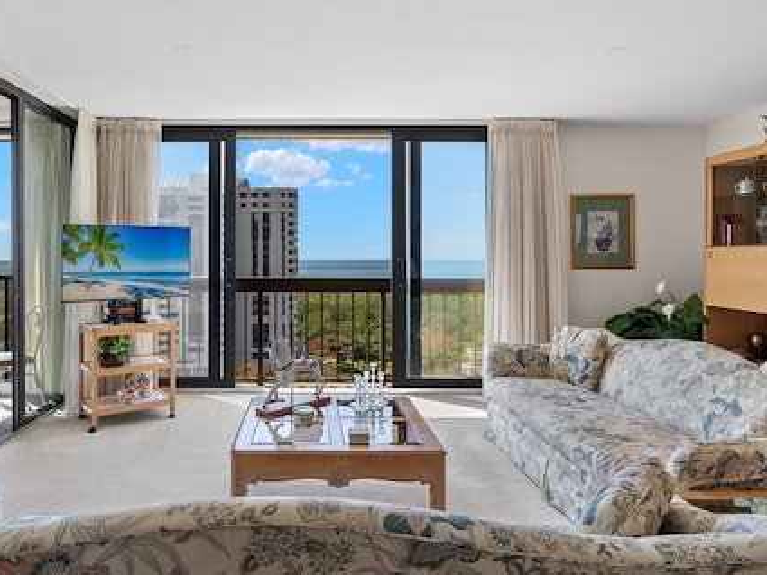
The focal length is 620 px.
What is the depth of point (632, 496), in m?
1.230
